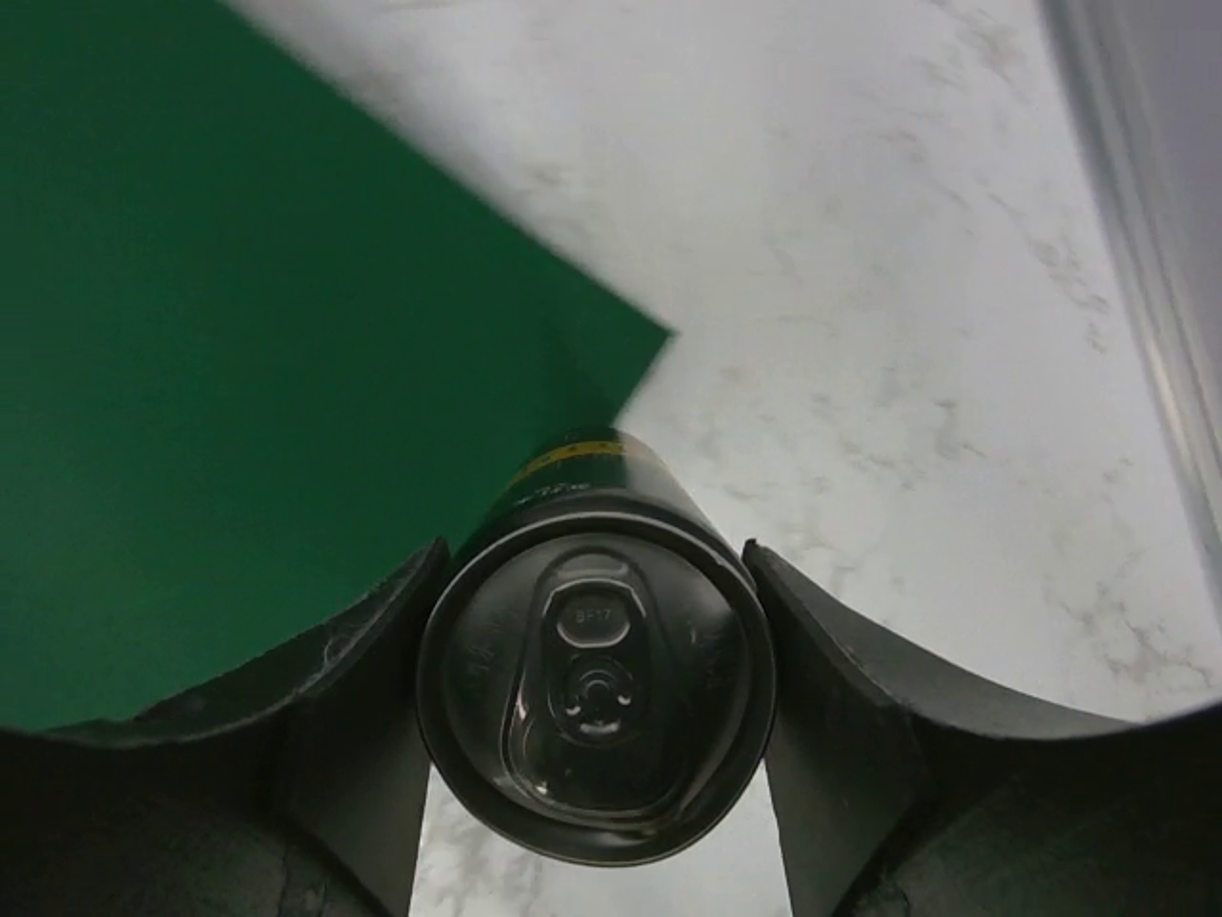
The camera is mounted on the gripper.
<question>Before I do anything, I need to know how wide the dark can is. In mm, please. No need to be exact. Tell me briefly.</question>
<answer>Maybe 54 millimetres.</answer>
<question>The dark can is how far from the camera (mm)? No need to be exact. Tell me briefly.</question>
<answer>Depth: 108 millimetres.</answer>
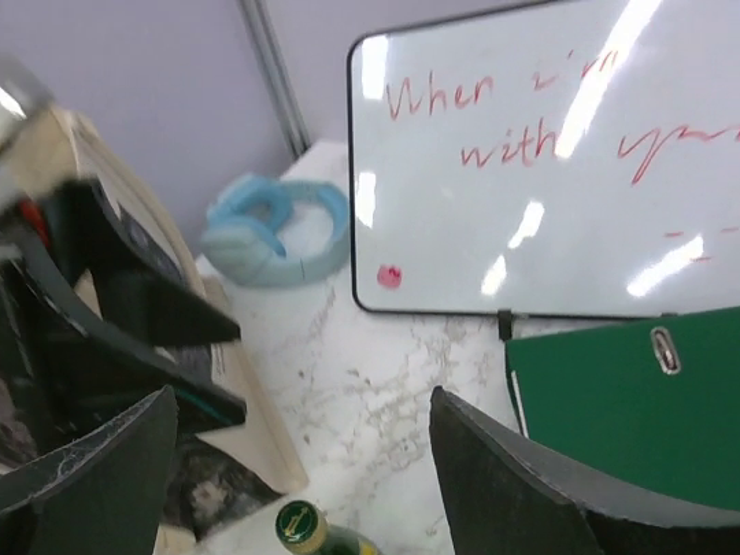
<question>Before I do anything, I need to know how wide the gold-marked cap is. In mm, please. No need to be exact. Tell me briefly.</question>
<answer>Maybe 30 millimetres.</answer>
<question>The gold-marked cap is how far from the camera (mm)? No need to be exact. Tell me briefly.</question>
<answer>Depth: 299 millimetres.</answer>
